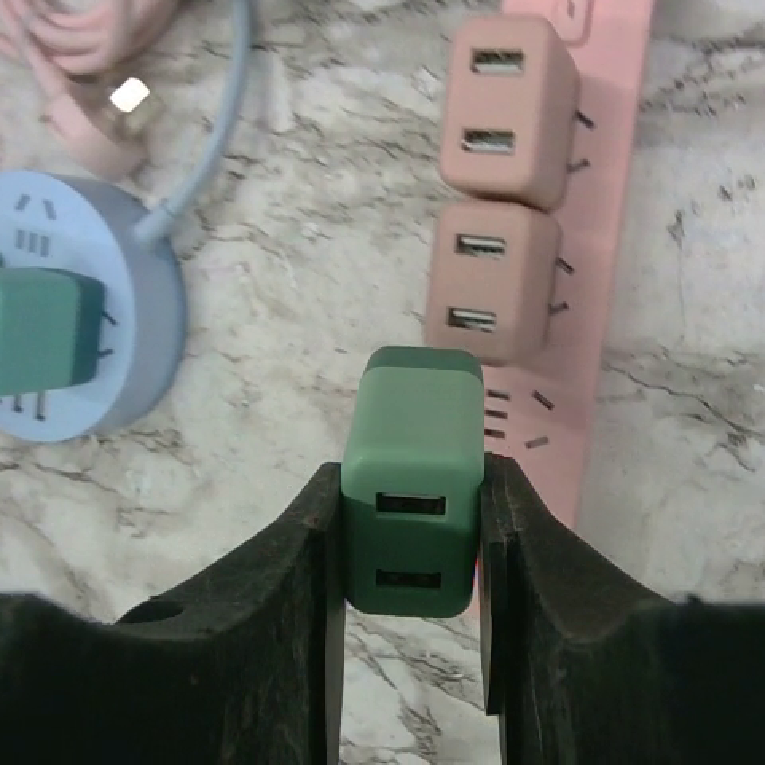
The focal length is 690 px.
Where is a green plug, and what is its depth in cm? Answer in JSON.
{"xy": [415, 439], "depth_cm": 12.4}
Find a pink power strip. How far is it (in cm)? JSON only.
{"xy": [542, 391], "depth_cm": 21.5}
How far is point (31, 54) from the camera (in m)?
0.263
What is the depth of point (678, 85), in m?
0.216
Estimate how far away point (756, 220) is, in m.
0.215
